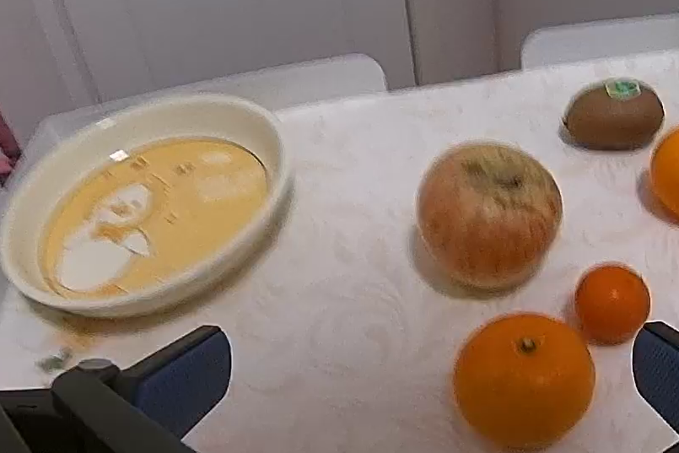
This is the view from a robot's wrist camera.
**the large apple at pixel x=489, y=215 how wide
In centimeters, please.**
6.9 cm

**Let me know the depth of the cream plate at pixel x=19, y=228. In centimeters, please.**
34.2 cm

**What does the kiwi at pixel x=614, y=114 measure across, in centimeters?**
4.7 cm

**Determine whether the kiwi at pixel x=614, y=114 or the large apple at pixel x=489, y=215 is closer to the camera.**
The large apple

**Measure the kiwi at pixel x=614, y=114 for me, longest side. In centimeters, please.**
6.5 cm

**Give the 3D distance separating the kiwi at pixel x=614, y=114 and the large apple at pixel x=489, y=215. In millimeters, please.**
145 mm

